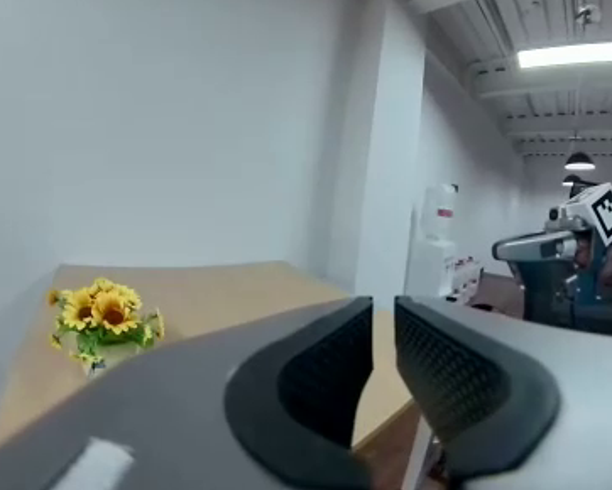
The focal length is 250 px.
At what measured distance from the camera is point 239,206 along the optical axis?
3.879ft

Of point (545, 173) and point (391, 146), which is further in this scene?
point (545, 173)

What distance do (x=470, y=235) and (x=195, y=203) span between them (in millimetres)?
3188

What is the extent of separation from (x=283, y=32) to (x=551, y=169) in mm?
4871

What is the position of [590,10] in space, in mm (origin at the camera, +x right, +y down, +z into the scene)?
(1544, -1245, 434)

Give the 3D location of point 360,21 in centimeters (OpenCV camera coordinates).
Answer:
(27.7, -143.8, 122.2)

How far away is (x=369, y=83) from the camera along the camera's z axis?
1.223 metres

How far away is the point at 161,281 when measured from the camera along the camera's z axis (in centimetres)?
92.5

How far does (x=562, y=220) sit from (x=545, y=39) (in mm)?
2776

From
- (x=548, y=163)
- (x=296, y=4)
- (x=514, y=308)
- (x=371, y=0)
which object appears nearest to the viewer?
(x=296, y=4)

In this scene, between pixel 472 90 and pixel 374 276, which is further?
pixel 472 90

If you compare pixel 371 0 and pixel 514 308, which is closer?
pixel 371 0

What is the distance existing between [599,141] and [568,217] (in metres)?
5.352

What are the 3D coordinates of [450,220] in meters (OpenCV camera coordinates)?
(1.073, -0.146, 1.716)

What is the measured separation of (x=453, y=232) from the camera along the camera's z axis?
2.599 metres

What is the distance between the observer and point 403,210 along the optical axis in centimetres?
153.9

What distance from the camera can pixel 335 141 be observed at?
1.386 meters

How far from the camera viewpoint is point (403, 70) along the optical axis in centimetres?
127.0

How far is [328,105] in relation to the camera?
4.242ft

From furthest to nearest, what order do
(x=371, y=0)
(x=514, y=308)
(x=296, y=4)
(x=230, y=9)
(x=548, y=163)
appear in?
1. (x=548, y=163)
2. (x=514, y=308)
3. (x=371, y=0)
4. (x=296, y=4)
5. (x=230, y=9)

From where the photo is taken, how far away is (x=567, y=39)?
102.8cm

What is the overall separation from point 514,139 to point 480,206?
1.988m

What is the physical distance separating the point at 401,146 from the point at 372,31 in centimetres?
77.1
